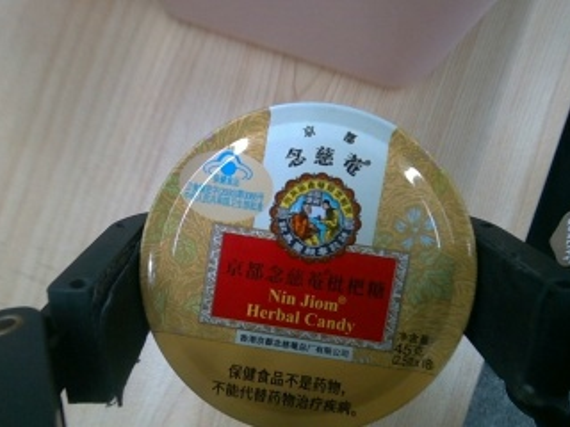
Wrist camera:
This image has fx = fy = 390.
(1) I'd like the distance from the camera to point (403,372).
Solution: 0.072 m
(2) Find the worktop. Give the pixel, then the depth in m.
Solution: (4,114), 0.194 m
(3) Report the point-to-point distance between point (367,104) and the round candy tin at (309,271).
Solution: 0.145 m
(4) Check whether the distance from the camera to point (228,98) exceeds 0.1 m. (yes/no)
Solution: yes
